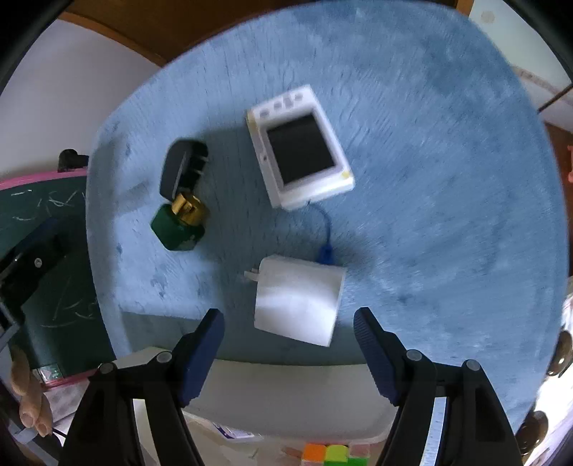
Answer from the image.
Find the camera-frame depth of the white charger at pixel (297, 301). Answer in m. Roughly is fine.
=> 0.14 m
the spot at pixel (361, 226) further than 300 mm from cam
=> nope
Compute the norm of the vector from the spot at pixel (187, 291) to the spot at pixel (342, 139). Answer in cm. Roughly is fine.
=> 19 cm
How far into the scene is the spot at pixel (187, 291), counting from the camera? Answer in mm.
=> 195 mm
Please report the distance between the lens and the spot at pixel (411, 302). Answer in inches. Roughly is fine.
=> 6 in
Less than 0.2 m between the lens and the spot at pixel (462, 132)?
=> yep
